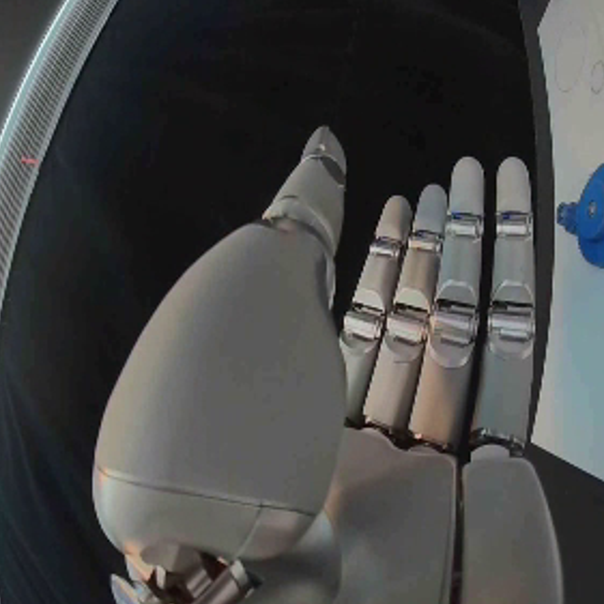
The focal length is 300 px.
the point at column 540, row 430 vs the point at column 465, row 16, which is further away the point at column 465, row 16
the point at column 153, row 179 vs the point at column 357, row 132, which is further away the point at column 153, row 179
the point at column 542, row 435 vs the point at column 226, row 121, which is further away the point at column 226, row 121
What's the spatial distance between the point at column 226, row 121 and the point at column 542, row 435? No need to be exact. approximately 29 inches
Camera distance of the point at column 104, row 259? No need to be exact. approximately 27 inches
